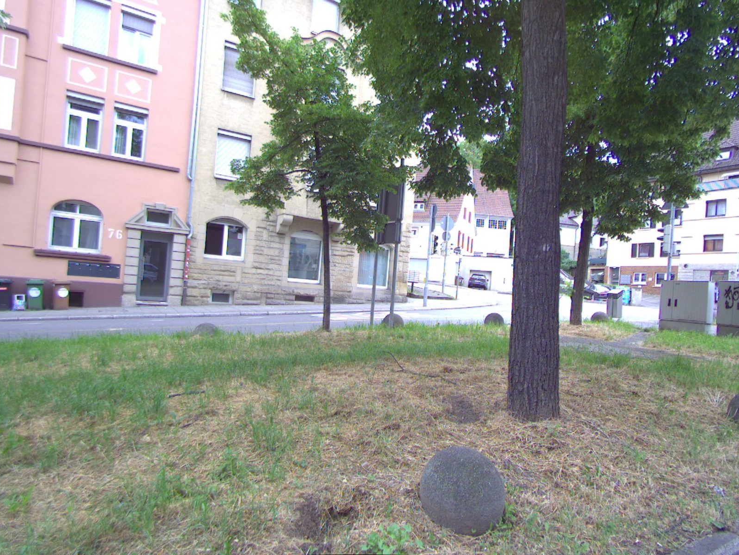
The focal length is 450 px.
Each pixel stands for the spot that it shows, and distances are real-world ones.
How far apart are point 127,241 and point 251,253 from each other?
4.40 m

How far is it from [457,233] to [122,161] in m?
37.0

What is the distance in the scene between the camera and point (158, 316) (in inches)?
522

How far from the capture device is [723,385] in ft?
18.6

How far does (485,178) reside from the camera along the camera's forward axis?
20.5ft

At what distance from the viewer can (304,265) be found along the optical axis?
913 inches

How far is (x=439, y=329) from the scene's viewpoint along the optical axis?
9422 mm

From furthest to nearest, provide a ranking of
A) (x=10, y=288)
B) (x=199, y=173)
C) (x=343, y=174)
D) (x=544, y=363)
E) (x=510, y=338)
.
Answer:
(x=199, y=173) → (x=10, y=288) → (x=343, y=174) → (x=544, y=363) → (x=510, y=338)

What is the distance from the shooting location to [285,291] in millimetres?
18623

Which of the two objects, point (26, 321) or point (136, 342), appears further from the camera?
point (26, 321)

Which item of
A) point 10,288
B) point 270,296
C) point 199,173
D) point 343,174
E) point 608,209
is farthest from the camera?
point 270,296

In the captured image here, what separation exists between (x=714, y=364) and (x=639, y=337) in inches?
147

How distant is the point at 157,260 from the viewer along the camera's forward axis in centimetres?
1643

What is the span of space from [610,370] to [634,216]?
609cm

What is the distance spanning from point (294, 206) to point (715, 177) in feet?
138

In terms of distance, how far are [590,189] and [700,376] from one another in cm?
661

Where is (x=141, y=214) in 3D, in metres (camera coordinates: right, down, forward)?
(-8.06, -2.13, 15.88)

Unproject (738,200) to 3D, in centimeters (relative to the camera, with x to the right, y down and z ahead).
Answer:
(3190, -638, 4019)

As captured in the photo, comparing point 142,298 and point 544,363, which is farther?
point 142,298

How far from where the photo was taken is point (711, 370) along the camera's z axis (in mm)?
6248

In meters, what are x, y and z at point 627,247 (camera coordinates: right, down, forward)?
(28.76, -3.25, 51.44)

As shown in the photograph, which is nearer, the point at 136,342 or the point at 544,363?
the point at 544,363

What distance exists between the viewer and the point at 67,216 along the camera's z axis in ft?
50.2
